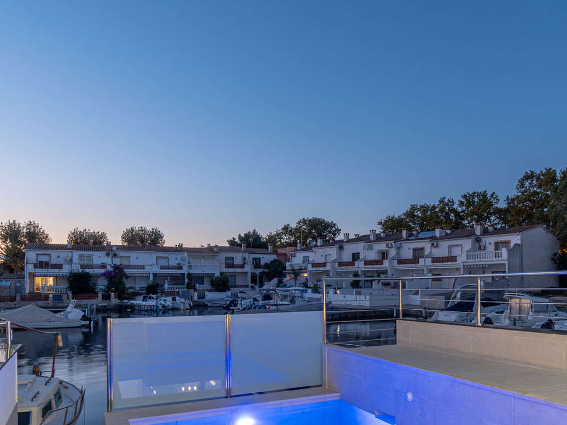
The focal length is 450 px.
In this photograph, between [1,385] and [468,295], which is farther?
[468,295]

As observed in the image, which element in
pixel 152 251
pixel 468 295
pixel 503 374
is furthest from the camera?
pixel 152 251

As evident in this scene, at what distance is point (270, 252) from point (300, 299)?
21729mm

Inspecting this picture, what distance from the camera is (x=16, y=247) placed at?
54.5 meters

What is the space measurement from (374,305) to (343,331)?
20.3m

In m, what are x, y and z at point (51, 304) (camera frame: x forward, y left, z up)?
(37.06, 18.17, -7.54)

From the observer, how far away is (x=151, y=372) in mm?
5975

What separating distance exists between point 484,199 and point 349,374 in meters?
41.6

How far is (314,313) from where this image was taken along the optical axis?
23.0 ft

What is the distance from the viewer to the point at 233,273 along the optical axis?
50.1m

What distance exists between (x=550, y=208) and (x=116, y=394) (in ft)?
123

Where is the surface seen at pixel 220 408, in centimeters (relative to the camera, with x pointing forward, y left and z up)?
(581, 81, -261)

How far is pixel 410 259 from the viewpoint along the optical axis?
120 ft

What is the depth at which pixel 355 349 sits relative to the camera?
21.3ft

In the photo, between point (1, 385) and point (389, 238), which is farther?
point (389, 238)

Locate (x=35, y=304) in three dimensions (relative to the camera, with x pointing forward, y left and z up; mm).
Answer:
(36888, 19220, -7482)

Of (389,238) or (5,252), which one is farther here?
(5,252)

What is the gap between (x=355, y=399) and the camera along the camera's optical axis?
6.02m

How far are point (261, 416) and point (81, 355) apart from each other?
1740 centimetres

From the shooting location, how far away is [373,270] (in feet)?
132

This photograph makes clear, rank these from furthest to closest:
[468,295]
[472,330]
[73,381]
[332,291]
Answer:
[332,291], [468,295], [73,381], [472,330]

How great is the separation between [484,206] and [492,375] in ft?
138

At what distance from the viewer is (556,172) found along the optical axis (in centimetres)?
3839
